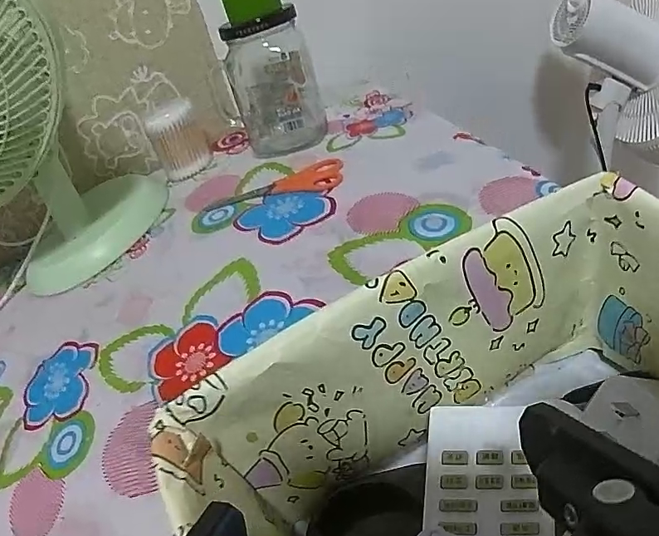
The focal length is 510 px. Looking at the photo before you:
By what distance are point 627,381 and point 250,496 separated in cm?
13.5

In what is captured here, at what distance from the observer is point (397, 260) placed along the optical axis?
324mm

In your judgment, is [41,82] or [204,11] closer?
[41,82]

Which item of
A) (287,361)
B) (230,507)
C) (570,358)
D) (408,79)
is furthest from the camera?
(408,79)

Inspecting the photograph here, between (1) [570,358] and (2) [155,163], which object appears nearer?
(1) [570,358]

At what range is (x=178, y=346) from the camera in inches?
12.70

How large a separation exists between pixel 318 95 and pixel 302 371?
1.266ft

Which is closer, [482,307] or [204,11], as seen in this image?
[482,307]

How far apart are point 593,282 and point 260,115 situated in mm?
356

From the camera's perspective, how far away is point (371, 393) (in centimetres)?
17.1

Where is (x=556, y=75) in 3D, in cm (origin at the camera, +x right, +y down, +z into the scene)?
(34.2, -32.5, 72.4)

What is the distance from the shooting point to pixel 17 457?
0.958 ft

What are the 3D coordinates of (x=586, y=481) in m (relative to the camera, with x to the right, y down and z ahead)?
(0.046, 0.037, 0.077)

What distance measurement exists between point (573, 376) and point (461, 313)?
81 mm

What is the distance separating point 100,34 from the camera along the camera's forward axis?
1.593ft

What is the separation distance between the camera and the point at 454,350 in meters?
0.182

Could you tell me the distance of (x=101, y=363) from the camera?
336mm

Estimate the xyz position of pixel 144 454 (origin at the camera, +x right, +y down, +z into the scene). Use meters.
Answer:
(-0.108, 0.098, 0.262)

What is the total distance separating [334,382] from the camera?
0.163 metres

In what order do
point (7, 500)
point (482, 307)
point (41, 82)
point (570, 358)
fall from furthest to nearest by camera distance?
point (41, 82) > point (7, 500) > point (570, 358) > point (482, 307)

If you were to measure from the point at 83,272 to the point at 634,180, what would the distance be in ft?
3.354

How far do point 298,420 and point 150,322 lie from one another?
0.224 meters

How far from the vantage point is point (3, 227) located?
535mm
